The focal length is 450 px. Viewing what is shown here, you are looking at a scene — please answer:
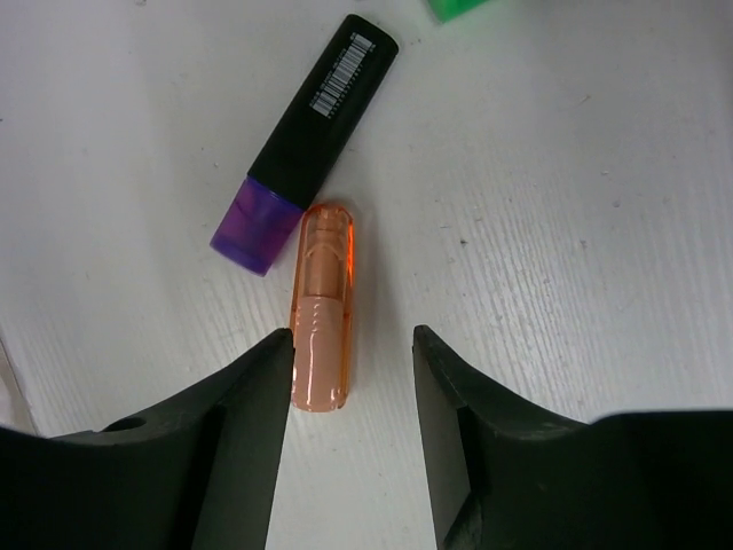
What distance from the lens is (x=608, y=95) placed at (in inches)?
6.84

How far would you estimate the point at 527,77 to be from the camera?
175 mm

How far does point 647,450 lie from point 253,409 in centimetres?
8.3

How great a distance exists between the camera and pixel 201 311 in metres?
0.197

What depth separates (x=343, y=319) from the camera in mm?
182

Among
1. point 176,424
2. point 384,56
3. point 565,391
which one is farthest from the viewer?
point 565,391

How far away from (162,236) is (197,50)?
78mm

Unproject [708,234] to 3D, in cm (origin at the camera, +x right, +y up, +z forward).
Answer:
(13.5, 1.7, 17.8)

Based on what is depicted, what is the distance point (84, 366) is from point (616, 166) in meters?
0.244

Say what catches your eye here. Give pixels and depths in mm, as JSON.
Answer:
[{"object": "orange highlighter", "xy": [321, 309], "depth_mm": 179}]

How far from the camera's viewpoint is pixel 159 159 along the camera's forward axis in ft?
0.621

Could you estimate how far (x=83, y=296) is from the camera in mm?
200

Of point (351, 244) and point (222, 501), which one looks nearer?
point (222, 501)

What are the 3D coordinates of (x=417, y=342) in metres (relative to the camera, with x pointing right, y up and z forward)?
(0.015, -0.019, 0.139)

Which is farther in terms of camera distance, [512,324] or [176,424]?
[512,324]

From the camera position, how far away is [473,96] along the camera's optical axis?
0.177 m

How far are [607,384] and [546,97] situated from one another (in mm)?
120

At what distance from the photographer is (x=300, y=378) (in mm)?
183
